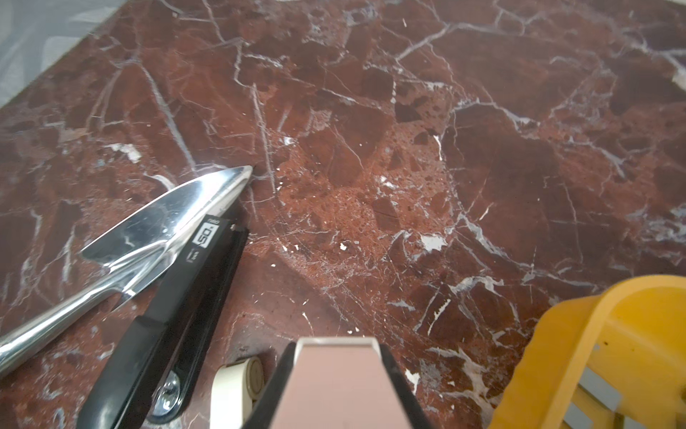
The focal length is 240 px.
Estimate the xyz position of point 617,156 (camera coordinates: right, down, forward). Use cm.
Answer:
(25.6, -5.0, 21.8)

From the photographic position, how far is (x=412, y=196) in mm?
226

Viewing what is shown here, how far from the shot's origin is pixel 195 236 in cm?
19.5

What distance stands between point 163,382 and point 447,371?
0.205m

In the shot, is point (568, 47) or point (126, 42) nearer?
point (568, 47)

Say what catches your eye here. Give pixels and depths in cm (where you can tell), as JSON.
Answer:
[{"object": "steel trowel", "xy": [160, 223], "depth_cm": 22.5}, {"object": "black stapler", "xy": [178, 305], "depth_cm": 16.9}, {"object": "pink stapler", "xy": [334, 386]}]

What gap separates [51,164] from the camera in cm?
28.4

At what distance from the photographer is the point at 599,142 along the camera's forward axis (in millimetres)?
224

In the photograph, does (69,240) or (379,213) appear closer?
(379,213)

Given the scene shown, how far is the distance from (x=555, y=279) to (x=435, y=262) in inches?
3.63

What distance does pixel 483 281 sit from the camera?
7.74 inches

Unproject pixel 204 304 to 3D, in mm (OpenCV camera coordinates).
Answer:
(-111, 71, 208)

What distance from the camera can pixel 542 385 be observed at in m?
0.137

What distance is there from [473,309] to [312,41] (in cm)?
32.7

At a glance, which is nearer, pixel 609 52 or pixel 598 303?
pixel 598 303

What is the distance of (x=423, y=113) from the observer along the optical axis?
253mm

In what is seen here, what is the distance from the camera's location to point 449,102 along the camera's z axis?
0.833ft

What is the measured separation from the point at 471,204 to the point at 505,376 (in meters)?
0.127
